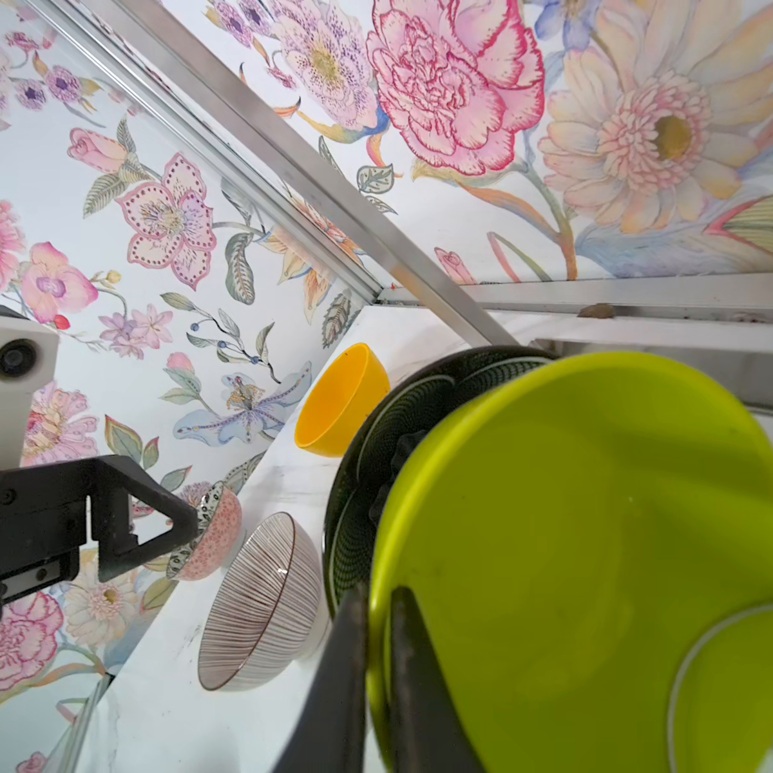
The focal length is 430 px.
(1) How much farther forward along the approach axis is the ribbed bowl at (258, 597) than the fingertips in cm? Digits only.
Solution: 17.9
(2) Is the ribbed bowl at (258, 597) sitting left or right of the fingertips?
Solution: left
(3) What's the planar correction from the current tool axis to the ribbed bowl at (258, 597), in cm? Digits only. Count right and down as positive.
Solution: (-9.3, 23.4)
